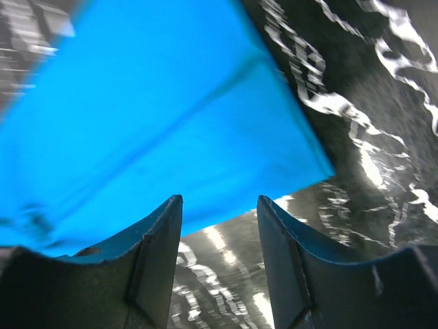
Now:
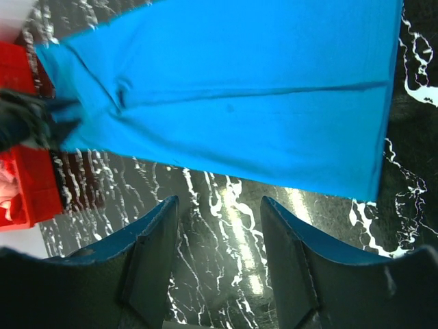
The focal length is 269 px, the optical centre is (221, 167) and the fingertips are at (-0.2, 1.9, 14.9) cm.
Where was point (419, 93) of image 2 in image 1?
[315, 102]
